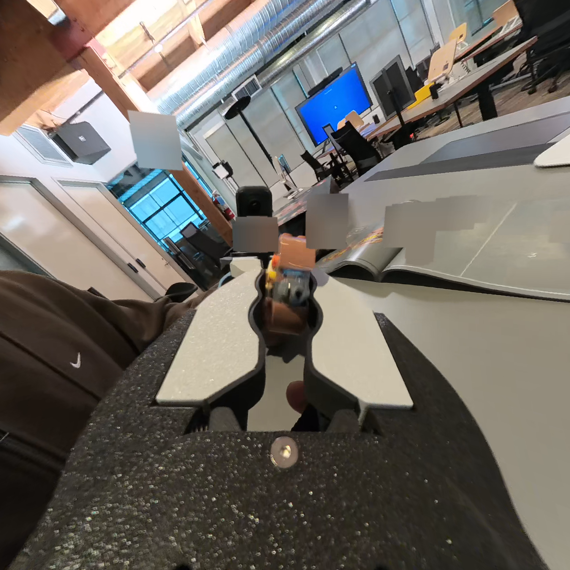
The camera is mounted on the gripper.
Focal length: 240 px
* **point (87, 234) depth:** 279 cm
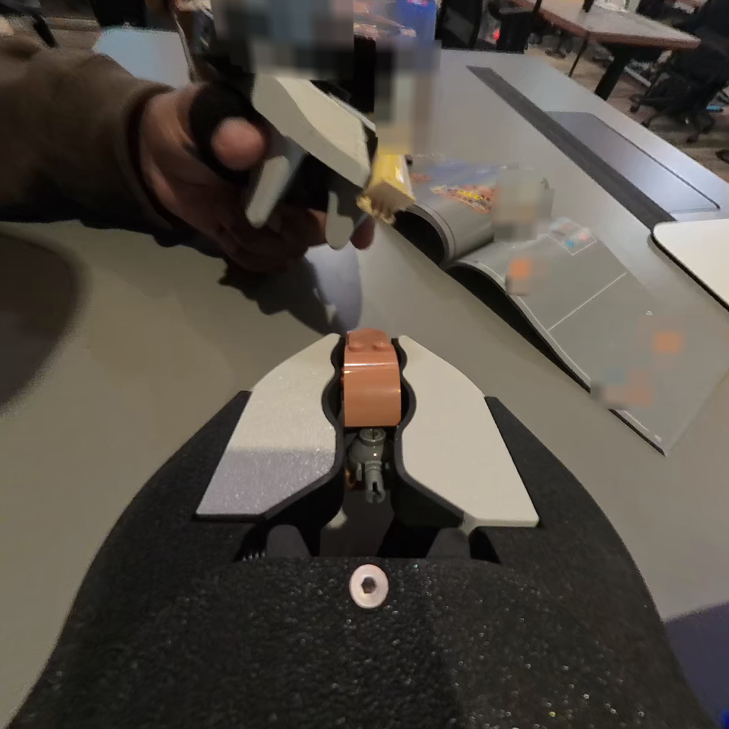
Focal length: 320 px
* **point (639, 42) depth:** 158 cm
